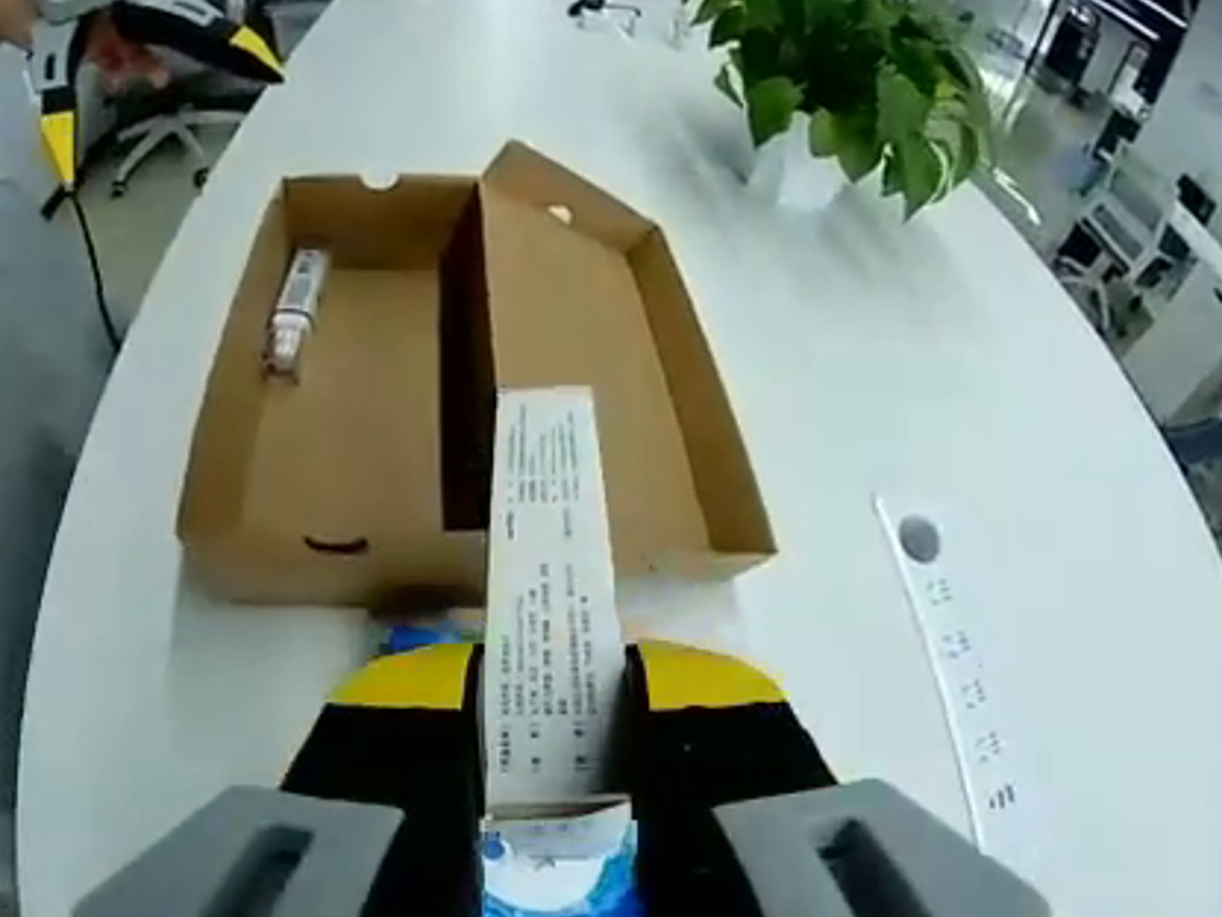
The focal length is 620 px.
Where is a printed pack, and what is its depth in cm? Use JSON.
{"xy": [547, 562], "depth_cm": 13.0}
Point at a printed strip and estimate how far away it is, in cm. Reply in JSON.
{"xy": [953, 651], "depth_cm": 33.2}
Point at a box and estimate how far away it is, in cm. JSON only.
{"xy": [365, 445], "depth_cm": 37.8}
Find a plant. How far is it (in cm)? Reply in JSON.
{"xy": [850, 63], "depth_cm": 49.9}
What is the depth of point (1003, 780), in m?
0.27
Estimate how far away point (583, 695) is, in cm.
10.6
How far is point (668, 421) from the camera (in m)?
0.41
